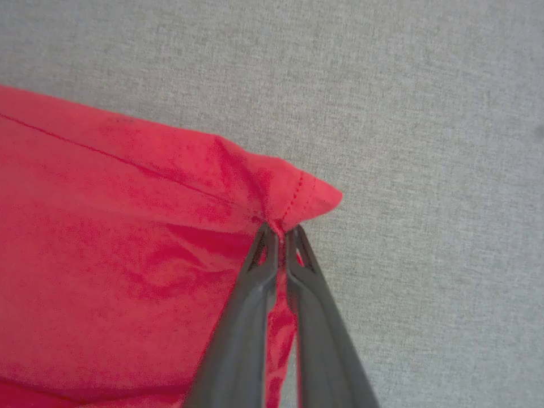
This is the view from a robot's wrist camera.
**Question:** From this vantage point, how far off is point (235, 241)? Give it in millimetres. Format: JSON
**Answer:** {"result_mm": 136}

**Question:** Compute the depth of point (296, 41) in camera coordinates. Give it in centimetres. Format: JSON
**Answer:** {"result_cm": 14.8}

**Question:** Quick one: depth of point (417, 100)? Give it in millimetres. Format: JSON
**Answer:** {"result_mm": 150}

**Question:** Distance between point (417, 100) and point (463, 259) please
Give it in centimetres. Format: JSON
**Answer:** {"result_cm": 8.9}

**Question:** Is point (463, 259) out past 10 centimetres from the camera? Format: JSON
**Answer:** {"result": true}

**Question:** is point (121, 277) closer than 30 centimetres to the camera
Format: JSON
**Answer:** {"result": true}

